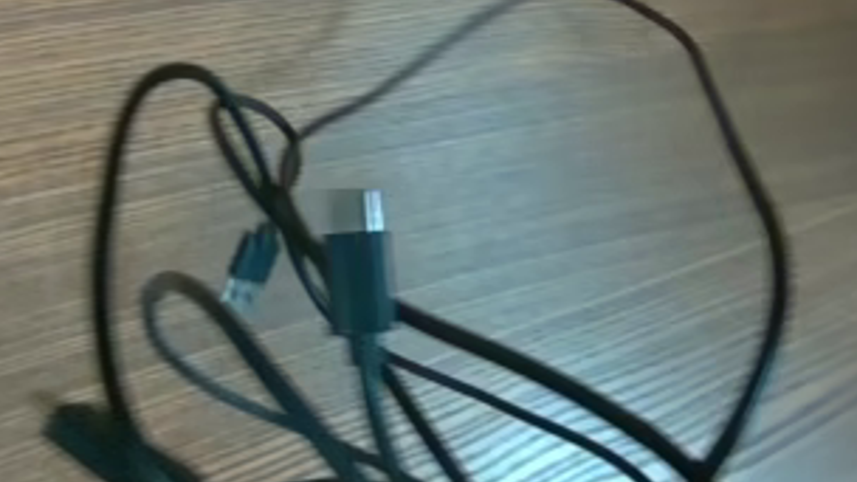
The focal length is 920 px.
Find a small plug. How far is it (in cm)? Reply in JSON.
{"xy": [260, 246], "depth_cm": 37.8}
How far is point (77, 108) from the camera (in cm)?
33.3
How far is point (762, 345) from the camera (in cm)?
55.9
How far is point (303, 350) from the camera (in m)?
0.394
